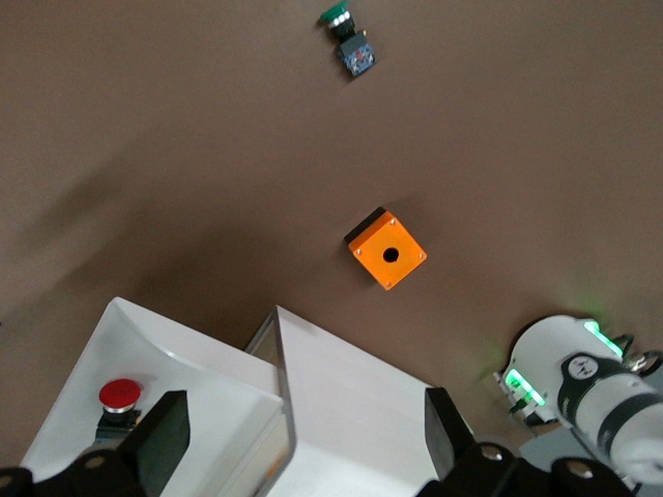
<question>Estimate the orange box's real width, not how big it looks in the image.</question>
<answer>The real width of the orange box is roughly 0.095m.</answer>
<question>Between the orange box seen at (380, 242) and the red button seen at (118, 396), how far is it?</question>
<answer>The 3D distance between the red button seen at (118, 396) and the orange box seen at (380, 242) comes to 0.347m.</answer>
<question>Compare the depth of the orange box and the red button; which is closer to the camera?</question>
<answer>Depth-wise, of the orange box and the red button, the nearer is the red button.</answer>
